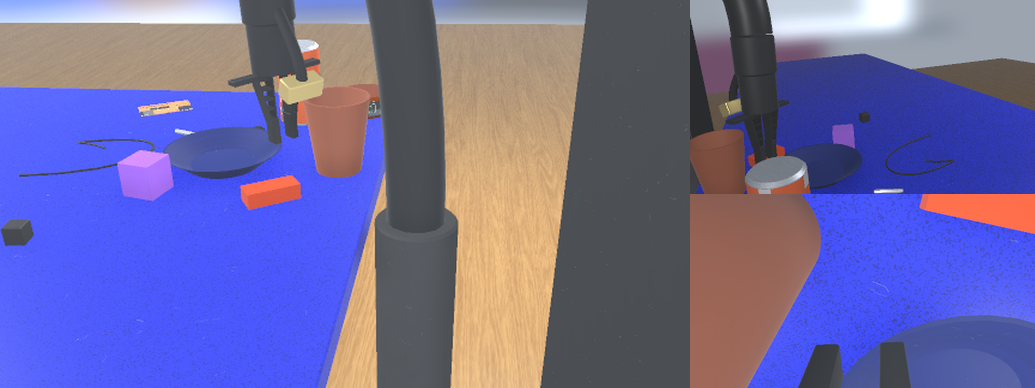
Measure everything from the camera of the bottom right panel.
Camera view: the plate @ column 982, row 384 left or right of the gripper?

Right.

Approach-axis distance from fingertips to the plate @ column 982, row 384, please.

35 millimetres.

